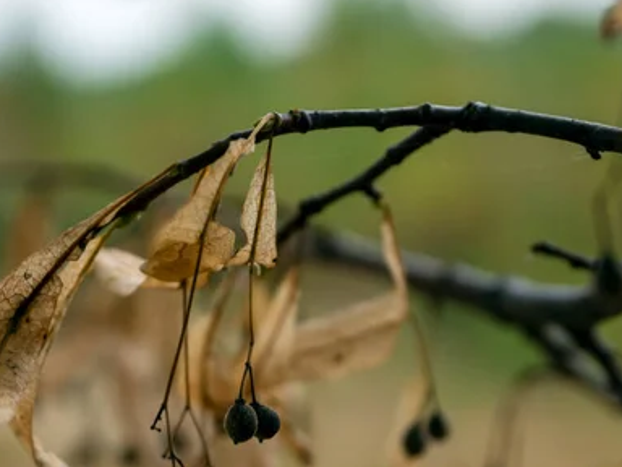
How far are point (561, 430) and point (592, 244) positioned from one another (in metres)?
0.56

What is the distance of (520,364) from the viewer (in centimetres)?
356

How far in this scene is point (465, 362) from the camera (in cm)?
346

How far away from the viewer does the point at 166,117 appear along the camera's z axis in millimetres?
4108

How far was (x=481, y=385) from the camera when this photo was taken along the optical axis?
337 centimetres

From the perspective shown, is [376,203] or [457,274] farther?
[457,274]

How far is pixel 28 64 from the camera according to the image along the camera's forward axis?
404cm

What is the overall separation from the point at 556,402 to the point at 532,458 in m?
0.47

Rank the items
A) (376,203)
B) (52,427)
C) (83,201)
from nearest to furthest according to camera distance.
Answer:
1. (376,203)
2. (52,427)
3. (83,201)

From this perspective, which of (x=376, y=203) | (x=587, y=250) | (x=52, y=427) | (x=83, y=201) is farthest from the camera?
(x=83, y=201)

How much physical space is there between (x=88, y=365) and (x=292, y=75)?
3.12 m

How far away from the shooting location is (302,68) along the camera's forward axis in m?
3.66

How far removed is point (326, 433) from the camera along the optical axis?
122 inches

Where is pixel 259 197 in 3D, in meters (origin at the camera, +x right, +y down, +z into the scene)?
(-0.01, -0.01, 0.26)

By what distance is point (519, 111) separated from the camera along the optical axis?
262 millimetres

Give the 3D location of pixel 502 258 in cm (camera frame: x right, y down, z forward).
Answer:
(58, 8, 334)

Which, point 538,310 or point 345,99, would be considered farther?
point 345,99

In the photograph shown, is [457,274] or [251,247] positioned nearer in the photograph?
[251,247]

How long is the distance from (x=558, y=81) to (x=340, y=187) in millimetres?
3101

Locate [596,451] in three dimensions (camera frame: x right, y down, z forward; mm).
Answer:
(773, 590, 2994)

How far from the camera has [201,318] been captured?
0.38m

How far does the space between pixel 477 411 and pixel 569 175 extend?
2.51ft

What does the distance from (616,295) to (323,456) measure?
2.63 metres
